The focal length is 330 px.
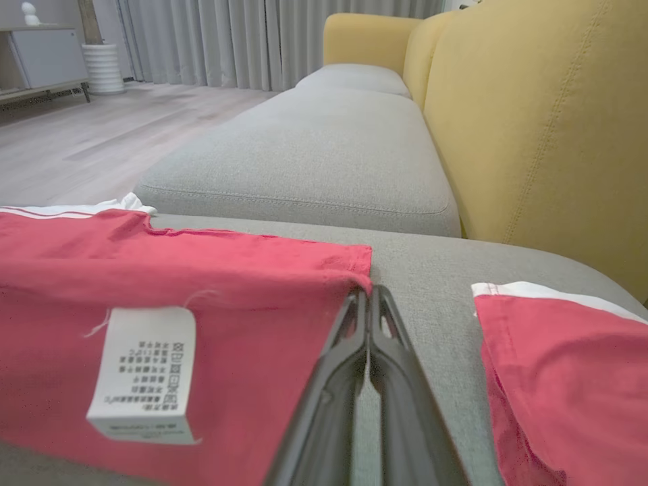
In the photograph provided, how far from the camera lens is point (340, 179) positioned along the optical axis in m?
0.544

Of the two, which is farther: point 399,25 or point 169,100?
point 169,100

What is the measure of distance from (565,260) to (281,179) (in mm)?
415

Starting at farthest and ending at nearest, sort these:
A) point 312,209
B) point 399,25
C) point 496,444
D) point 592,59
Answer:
point 399,25
point 312,209
point 592,59
point 496,444

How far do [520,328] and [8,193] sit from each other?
1.731 metres

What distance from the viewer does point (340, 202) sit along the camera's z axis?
20.26 inches

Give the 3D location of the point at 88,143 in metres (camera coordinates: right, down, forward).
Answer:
(-1.185, -0.499, 1.843)

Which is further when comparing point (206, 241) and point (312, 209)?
point (312, 209)

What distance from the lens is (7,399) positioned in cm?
17.2

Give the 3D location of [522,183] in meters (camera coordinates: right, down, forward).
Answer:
(0.280, -0.086, 0.447)

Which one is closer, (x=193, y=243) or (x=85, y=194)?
(x=193, y=243)

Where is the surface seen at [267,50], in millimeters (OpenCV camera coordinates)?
(-517, -1801, 3334)

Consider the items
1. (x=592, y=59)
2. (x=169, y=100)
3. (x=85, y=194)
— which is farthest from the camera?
(x=169, y=100)

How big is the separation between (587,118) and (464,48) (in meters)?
0.536

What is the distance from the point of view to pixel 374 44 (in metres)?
2.390

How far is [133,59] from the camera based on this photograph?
3531 mm

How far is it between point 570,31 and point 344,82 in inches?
53.29

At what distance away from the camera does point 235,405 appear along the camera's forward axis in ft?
0.533

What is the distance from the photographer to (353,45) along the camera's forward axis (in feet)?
8.002

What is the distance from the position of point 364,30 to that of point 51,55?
2033mm

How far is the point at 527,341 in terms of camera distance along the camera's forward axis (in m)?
0.169

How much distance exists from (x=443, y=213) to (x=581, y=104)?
0.222 meters

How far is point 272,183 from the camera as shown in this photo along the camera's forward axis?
1.783ft
